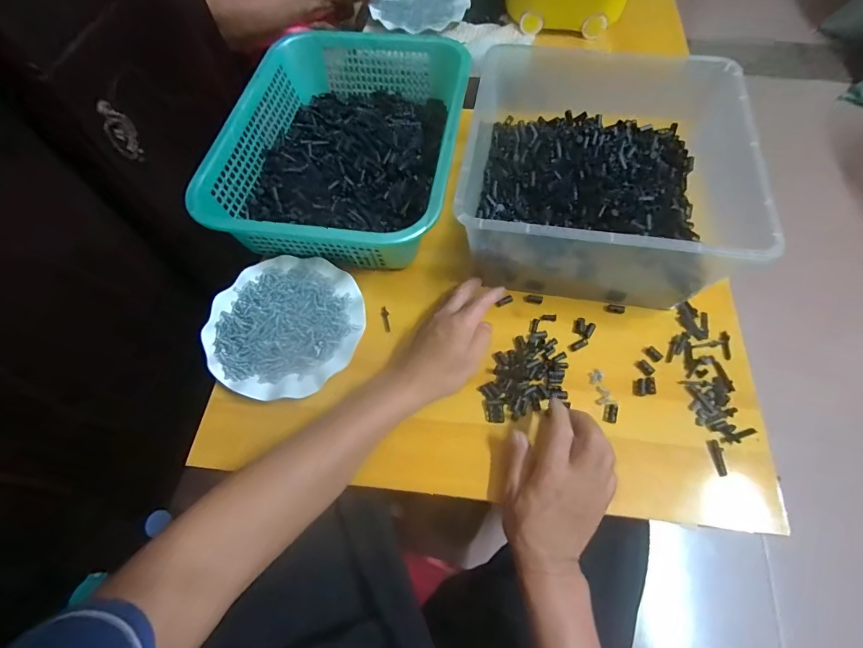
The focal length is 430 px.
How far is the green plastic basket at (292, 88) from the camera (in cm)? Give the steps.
Edge pixels: (192, 176), (448, 176)
Real size ≈ 35.8 cm
Apparent size = 448 - 192 = 256 px
Depth = focal length × real size / apparent size = 430 × 35.8 / 256 = 60.1 cm
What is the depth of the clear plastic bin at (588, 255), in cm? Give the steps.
Edge pixels: (452, 205), (776, 205)
Real size ≈ 39.5 cm
Apparent size = 776 - 452 = 324 px
Depth = focal length × real size / apparent size = 430 × 39.5 / 324 = 52.4 cm
